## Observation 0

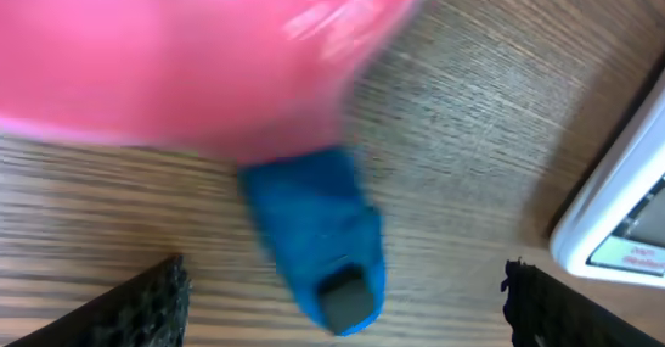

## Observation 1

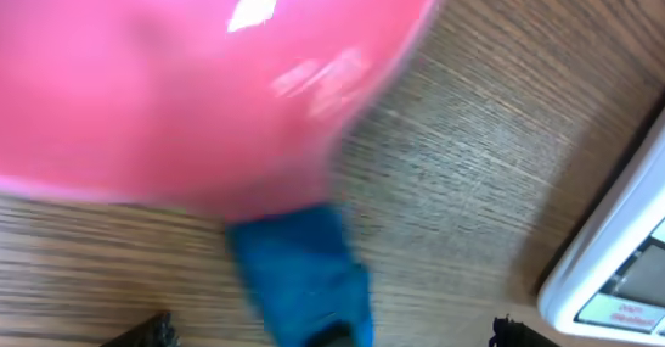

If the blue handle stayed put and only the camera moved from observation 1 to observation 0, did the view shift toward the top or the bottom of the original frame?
The bottom

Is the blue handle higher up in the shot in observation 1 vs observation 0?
No

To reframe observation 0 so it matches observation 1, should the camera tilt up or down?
Up

